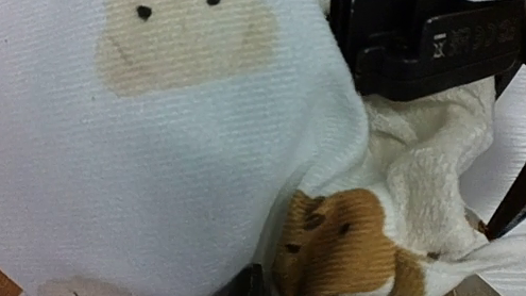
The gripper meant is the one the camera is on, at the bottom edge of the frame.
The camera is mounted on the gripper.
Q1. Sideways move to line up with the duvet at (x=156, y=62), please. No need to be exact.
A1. 0.03 m to the left

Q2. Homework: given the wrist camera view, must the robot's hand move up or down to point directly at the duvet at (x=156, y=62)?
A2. up

